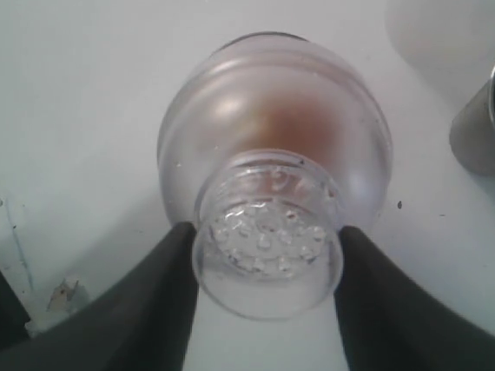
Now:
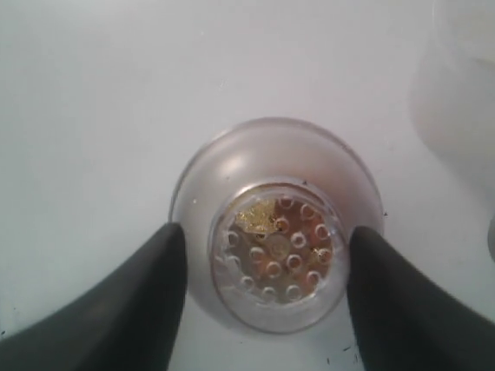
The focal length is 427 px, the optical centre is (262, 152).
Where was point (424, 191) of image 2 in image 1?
[396, 96]
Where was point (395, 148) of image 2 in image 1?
[372, 57]
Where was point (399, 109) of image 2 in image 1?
[376, 21]
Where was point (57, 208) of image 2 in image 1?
[56, 117]
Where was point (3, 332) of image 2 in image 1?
[14, 226]
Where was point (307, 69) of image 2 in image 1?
out of view
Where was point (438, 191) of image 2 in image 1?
[409, 96]
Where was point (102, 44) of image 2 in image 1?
out of view
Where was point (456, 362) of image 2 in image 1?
on the gripper
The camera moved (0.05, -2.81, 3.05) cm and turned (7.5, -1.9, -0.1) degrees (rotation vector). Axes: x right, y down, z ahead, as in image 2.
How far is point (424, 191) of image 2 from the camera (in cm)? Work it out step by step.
In image 1: (396, 96)
Lens distortion: small
With the camera's turn undone = (396, 96) rotated by (-7.5, 1.9, 0.1) degrees = (411, 152)
Shift in y = 152 - 191 = -39 px
Pixels from centre = 152 - 152 = 0 px
Depth = (focal length * move down - pixels from centre * move ahead) / shift = (427 * (-2.81) - 0 * 3.05) / (-39) = (-1199.87 - 0) / (-39) = -1199.87 / (-39) = 30.8 cm
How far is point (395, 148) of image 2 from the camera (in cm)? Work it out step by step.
In image 1: (372, 57)
Lens distortion: small
With the camera's turn undone = (372, 57) rotated by (-7.5, 1.9, 0.1) degrees = (385, 114)
Shift in y = 114 - 148 = -34 px
Pixels from centre = 114 - 152 = -38 px
Depth = (focal length * move down - pixels from centre * move ahead) / shift = (427 * (-2.81) - (-38) * 3.05) / (-34) = (-1199.87 - (-115.9)) / (-34) = -1083.97 / (-34) = 31.9 cm
